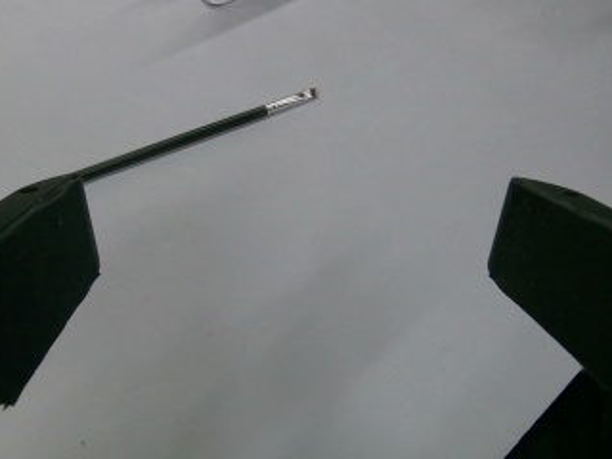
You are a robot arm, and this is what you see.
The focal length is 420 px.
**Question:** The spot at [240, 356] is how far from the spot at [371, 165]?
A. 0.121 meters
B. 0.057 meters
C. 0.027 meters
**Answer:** A

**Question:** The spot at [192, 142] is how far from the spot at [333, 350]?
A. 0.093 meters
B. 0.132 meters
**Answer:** B

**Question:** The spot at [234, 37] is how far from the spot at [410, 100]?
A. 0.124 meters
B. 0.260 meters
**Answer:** A

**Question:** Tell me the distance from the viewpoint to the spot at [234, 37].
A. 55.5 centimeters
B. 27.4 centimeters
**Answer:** B

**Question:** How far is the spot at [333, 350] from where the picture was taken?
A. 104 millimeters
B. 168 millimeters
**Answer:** B

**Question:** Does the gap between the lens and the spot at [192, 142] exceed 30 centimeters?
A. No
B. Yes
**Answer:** A

